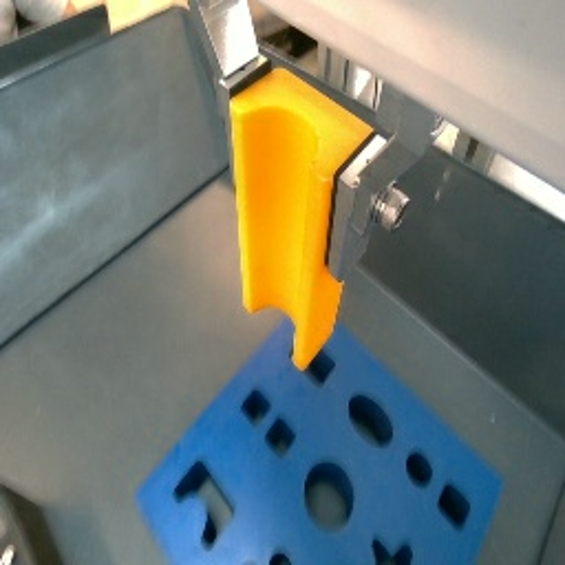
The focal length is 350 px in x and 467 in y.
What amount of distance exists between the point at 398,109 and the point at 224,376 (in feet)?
1.114

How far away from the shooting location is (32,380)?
402mm

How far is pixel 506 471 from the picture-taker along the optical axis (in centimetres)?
34.4

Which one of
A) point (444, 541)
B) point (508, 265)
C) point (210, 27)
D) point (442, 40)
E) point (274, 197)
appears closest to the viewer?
point (442, 40)

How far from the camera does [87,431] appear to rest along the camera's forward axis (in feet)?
1.221

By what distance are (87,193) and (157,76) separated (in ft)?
0.576

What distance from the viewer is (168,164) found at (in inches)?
20.85

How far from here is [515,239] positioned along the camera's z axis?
1.026ft

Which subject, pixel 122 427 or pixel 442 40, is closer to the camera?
pixel 442 40

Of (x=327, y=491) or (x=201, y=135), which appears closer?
(x=327, y=491)

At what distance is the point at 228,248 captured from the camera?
1.621 feet

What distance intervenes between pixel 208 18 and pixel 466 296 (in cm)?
35.2

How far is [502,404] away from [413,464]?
14.0 centimetres

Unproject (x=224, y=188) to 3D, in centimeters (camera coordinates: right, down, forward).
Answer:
(-8.4, -11.3, 55.5)

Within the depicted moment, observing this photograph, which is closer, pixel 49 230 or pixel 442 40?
pixel 442 40

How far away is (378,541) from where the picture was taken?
0.907 feet

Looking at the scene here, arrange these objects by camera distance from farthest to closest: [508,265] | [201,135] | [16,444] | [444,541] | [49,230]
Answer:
[201,135] > [49,230] > [16,444] > [508,265] > [444,541]

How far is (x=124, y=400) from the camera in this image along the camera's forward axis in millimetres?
388

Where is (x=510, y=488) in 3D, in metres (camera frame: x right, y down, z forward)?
(0.232, 0.153, 0.337)

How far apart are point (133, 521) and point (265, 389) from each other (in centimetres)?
15.9

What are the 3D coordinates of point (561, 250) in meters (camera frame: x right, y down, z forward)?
(0.244, -0.020, 0.291)

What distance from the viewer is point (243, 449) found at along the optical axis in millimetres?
312

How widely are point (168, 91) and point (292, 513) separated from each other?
1.578ft
